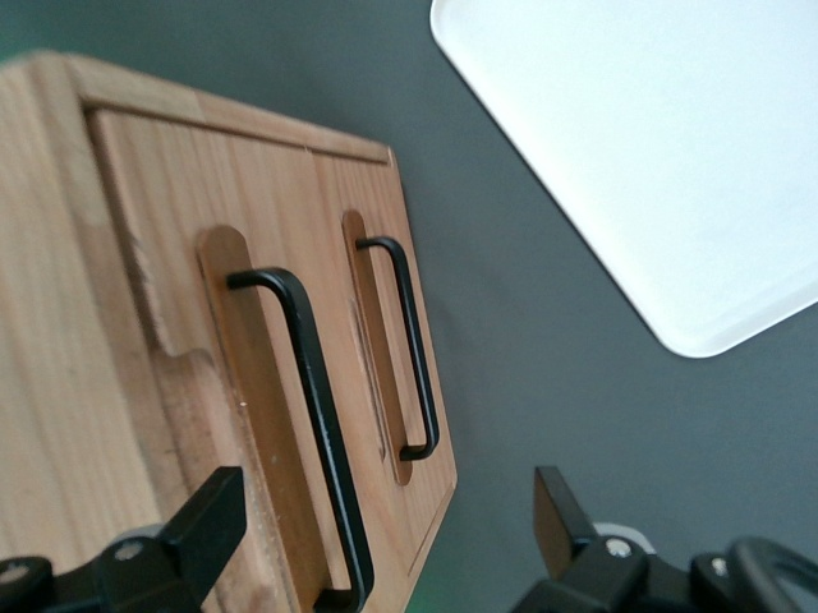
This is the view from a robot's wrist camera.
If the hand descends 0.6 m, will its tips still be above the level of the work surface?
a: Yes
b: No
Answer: b
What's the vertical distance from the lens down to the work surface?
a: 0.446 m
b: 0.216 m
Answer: a
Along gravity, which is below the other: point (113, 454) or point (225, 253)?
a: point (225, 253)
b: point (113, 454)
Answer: a
